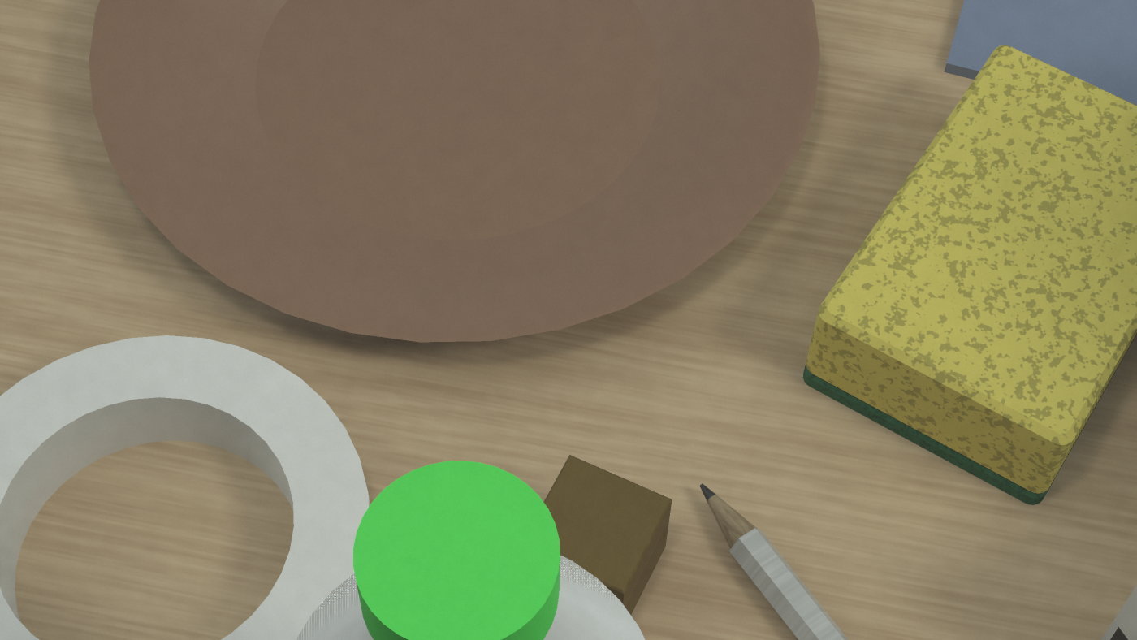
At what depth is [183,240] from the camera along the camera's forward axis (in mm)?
530

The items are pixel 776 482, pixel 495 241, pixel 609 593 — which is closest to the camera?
pixel 609 593

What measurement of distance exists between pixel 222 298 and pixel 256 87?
0.075 meters

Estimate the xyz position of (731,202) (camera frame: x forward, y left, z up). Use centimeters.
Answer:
(54.3, -4.7, 3.4)

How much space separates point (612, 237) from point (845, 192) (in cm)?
7.6

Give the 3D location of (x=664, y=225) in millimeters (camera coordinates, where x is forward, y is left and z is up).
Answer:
(545, -28, 27)

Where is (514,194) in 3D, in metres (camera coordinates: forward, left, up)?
(0.563, 0.016, 0.037)

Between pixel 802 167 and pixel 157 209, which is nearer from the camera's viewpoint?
pixel 157 209

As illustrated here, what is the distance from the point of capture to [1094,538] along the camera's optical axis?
0.510 meters

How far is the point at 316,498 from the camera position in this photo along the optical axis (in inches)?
19.15

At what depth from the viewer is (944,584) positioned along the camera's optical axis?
1.649 feet

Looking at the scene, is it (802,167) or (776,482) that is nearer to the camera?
(776,482)

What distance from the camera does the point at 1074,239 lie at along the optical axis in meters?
0.517

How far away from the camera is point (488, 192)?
22.18 inches

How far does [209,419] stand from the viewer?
20.00 inches

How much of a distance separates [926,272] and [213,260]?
7.73 inches

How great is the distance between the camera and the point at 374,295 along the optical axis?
0.529 meters

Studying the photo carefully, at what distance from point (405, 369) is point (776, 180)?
119mm

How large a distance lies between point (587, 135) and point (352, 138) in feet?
0.235

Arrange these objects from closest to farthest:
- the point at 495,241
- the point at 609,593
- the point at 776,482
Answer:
the point at 609,593 → the point at 776,482 → the point at 495,241

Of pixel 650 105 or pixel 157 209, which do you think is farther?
pixel 650 105

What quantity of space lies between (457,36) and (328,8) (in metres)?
0.043

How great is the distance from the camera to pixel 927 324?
1.646ft
